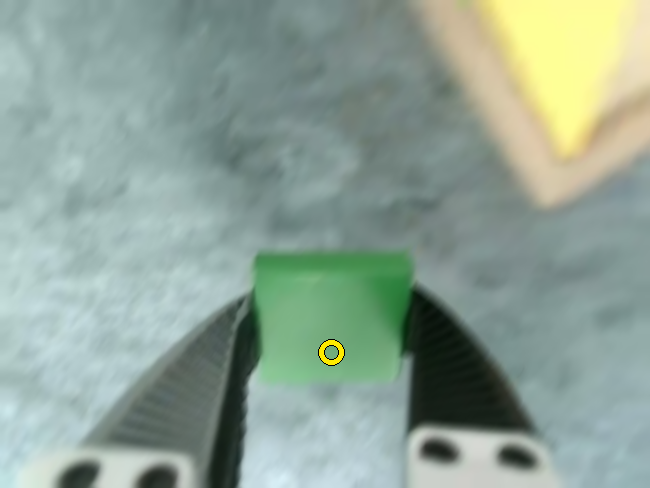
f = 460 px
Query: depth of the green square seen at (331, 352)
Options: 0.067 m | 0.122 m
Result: 0.122 m
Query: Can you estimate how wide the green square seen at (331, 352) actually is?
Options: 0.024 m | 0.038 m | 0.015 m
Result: 0.038 m
